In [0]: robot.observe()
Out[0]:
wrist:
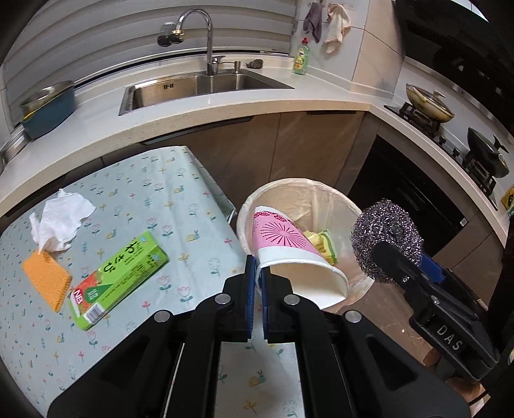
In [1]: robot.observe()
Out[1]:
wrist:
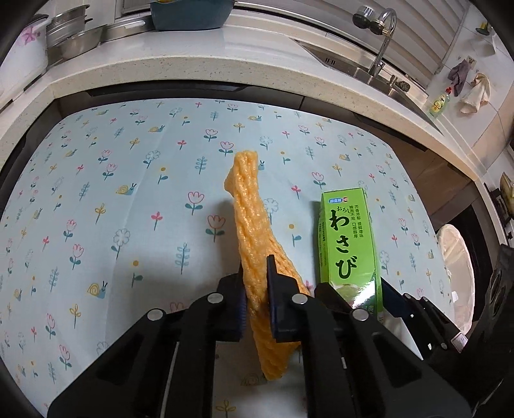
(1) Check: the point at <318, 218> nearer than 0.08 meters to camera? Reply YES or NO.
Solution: NO
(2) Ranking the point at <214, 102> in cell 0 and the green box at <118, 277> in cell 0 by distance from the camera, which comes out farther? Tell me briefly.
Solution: the point at <214, 102> in cell 0
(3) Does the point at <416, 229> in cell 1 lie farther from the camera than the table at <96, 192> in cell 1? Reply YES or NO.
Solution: YES
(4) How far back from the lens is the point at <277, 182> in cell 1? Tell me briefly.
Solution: Estimated at 0.200 meters.
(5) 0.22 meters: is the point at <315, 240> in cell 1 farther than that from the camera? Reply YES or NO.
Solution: NO
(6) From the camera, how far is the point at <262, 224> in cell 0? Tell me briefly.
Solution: The depth is 0.155 meters.
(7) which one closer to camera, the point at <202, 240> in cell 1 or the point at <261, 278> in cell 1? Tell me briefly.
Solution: The point at <261, 278> in cell 1, it seems.
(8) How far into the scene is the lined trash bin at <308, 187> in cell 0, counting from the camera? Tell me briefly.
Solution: 0.389 meters.
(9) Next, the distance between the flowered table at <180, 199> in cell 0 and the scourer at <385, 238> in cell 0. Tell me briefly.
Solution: About 0.283 meters apart.
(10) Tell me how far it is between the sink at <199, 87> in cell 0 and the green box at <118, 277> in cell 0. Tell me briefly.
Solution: About 0.862 meters.
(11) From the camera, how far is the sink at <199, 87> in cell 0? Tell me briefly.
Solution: Close to 0.752 meters.
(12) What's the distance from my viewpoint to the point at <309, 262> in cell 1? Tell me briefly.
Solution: Approximately 0.160 meters.
